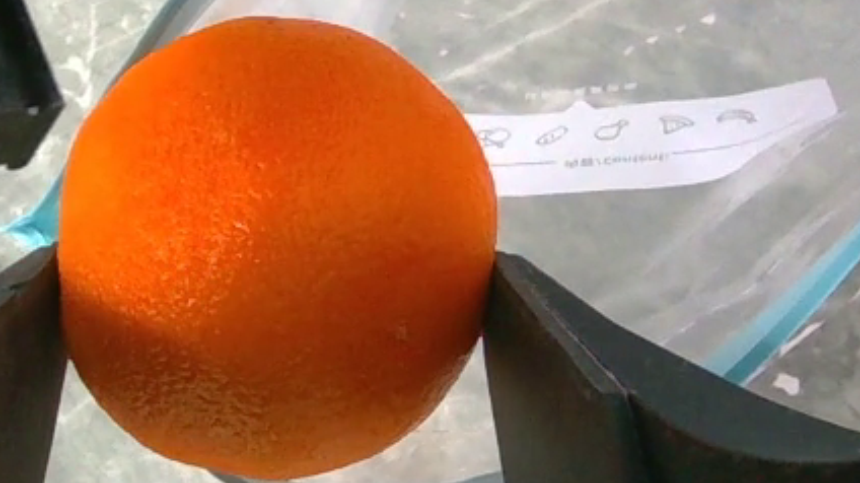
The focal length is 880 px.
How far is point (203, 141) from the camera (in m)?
0.120
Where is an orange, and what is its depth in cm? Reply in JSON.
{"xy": [280, 216], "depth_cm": 11.7}
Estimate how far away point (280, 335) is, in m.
0.118
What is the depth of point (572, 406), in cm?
9.6
